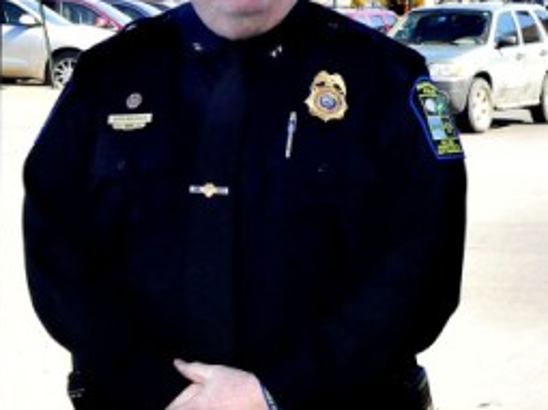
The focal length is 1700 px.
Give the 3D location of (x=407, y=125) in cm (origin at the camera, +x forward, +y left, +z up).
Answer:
(275, -21, 13)

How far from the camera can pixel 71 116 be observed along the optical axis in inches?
111

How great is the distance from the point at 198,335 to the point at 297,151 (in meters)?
0.33

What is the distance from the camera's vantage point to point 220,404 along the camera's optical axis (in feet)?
8.59

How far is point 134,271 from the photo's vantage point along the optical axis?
2.76 metres

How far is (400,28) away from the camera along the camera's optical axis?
24.5m

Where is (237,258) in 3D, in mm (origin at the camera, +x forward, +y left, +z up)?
(2703, 58, -85)

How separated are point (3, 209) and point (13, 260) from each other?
4.64ft

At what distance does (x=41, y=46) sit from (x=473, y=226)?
15917 millimetres

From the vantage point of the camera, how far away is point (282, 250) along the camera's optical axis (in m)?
2.70

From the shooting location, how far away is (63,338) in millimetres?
2792

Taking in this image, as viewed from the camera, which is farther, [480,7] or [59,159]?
[480,7]

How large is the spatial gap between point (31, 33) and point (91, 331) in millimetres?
25829

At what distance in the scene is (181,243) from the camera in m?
2.71

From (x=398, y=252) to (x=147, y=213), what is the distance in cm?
41

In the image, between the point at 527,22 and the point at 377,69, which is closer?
the point at 377,69

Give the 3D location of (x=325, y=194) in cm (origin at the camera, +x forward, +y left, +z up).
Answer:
(270, -8, 2)

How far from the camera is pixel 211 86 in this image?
2.80m

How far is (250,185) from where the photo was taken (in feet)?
8.87

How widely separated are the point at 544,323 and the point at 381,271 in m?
6.98
